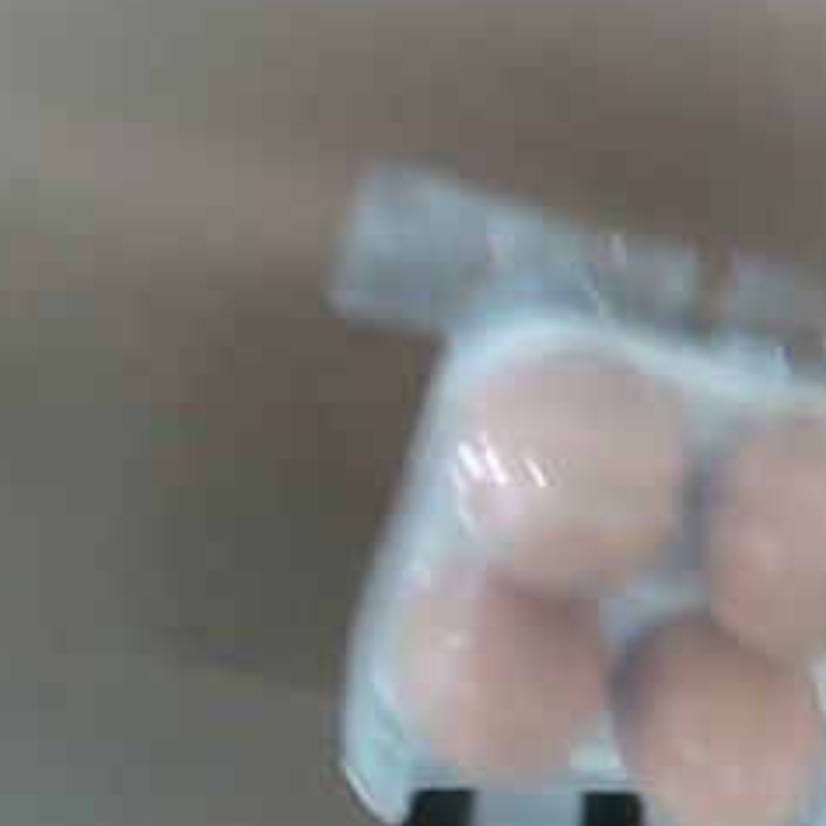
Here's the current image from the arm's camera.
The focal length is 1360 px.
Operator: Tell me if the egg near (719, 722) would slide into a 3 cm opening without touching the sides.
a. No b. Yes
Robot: a.
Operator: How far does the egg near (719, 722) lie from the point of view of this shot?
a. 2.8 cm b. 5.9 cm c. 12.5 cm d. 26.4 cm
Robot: d.
